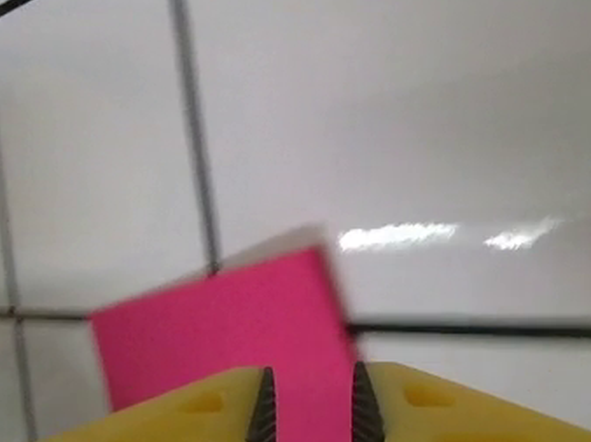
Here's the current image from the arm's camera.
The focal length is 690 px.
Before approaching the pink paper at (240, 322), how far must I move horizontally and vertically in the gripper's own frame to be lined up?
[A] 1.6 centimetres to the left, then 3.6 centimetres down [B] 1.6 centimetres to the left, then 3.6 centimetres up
[A] 1.6 centimetres to the left, then 3.6 centimetres down

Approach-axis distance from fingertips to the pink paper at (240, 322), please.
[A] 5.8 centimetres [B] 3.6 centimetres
[A] 5.8 centimetres

